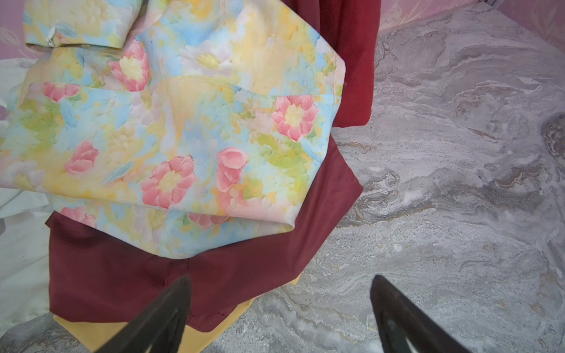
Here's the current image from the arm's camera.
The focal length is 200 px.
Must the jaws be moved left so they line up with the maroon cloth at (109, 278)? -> yes
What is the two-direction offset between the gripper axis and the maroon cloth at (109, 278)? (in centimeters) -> left: 16.6 centimeters and down: 8.5 centimeters
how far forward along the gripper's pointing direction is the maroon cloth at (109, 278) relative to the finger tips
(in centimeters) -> 7.1 centimeters
